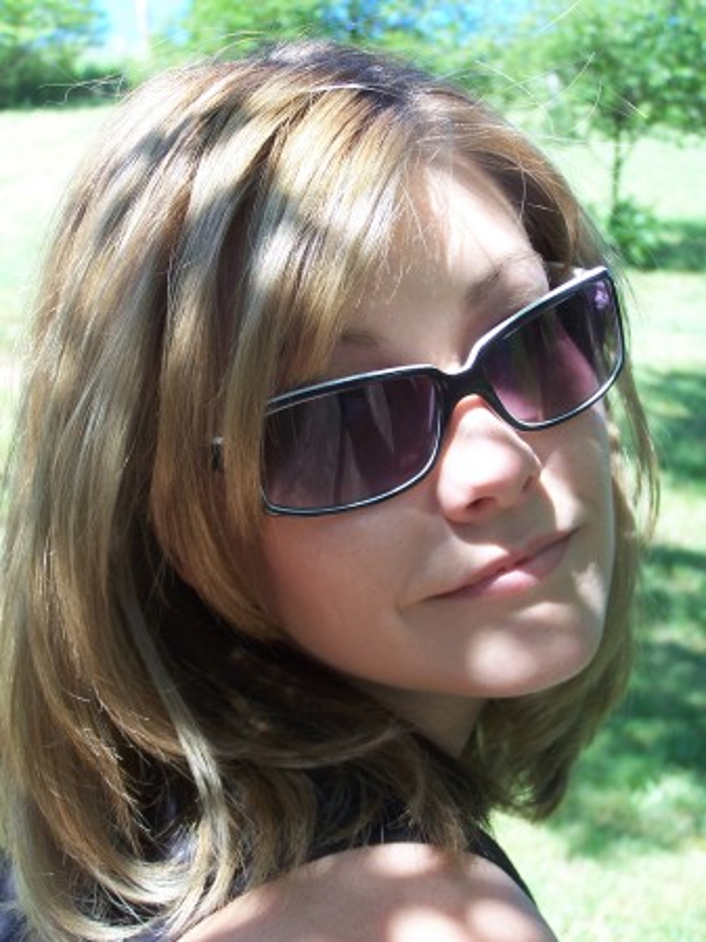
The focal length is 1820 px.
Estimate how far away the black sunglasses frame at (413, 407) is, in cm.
64.2
